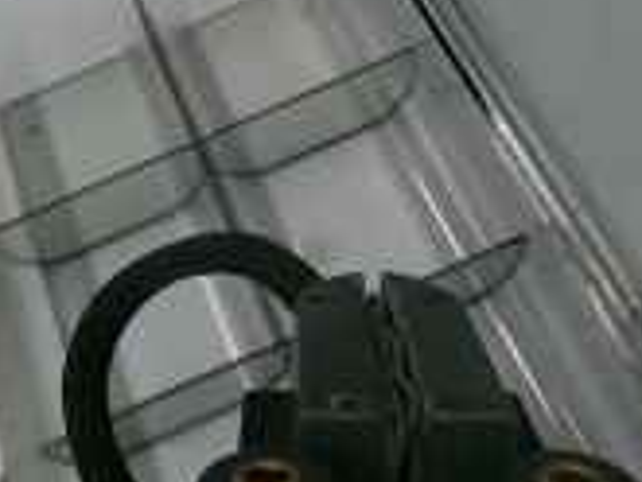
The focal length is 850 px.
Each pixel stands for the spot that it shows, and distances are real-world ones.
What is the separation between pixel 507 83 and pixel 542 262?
68mm

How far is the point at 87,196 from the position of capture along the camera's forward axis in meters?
0.21

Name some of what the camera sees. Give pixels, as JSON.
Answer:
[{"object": "black ring", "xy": [142, 378]}]

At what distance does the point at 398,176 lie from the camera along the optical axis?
0.23 metres

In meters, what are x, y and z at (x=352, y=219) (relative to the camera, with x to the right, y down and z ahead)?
(0.008, -0.006, 0.229)

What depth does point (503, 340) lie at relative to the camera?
0.21 meters

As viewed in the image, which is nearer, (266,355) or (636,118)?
(266,355)

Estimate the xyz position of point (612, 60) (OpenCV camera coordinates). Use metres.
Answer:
(0.081, -0.050, 0.240)

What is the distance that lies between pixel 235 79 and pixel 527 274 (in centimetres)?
10.6

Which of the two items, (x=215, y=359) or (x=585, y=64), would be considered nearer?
(x=215, y=359)

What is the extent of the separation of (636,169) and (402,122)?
0.205 ft

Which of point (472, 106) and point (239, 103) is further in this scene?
point (239, 103)

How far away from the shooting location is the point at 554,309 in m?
0.20

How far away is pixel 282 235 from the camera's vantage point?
230mm

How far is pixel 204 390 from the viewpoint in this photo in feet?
0.63

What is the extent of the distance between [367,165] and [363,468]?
166 mm

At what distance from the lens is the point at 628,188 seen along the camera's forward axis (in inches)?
8.77

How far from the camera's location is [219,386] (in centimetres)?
19.5
